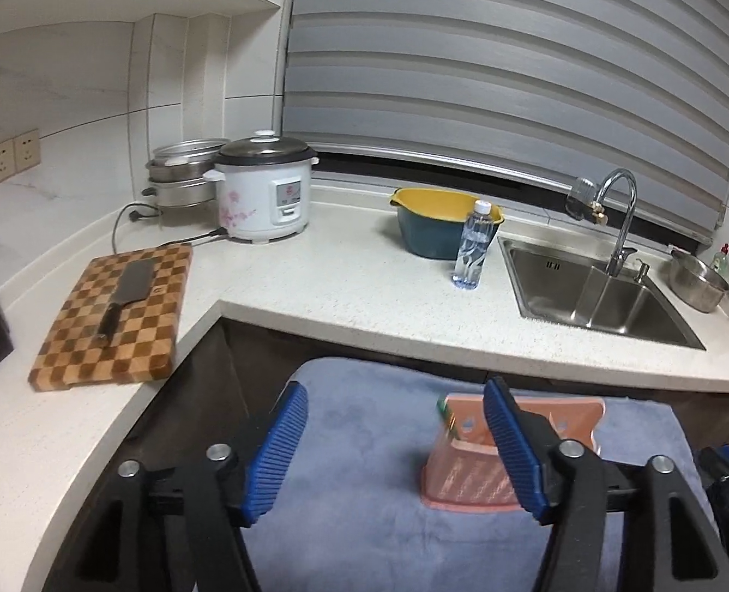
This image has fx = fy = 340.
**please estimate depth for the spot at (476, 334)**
0.546 m

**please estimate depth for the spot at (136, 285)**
0.541 m

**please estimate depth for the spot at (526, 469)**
0.072 m

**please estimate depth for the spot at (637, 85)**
0.632 m

